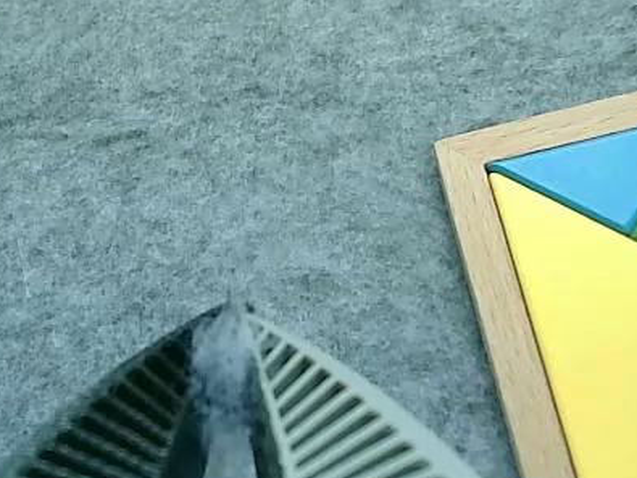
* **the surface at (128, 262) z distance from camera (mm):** 196
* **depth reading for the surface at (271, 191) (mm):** 195
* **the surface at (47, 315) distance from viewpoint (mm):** 195
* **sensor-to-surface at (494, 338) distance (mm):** 165
